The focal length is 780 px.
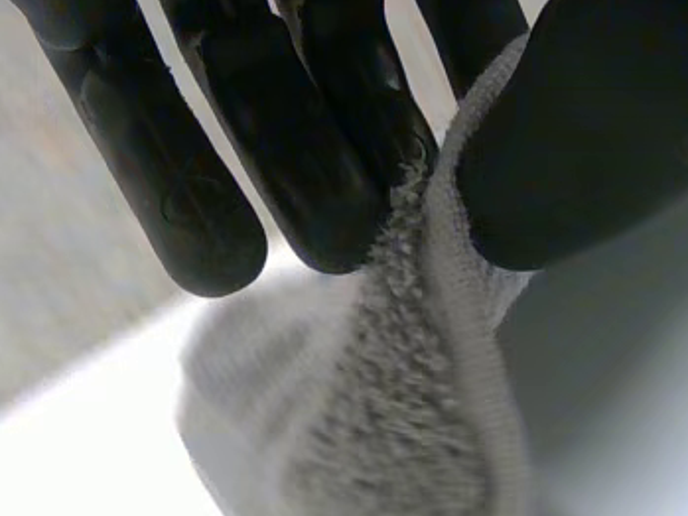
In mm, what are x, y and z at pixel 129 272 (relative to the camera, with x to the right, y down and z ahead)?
(-169, 12, 636)

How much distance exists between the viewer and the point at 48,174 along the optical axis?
0.608 meters

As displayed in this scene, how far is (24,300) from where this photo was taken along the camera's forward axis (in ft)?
2.033

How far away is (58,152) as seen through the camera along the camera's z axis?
0.607 meters

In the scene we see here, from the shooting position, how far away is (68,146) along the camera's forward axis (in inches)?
23.95

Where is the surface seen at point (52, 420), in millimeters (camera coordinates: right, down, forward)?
(-195, 110, 540)

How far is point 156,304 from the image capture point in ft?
2.116

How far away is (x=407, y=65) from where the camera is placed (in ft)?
2.171

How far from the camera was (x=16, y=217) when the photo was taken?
1.996 ft

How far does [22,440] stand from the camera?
0.540 meters

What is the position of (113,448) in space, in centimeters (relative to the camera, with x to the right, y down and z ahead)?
(-12.7, 10.6, 44.1)

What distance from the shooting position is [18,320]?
2.039 ft
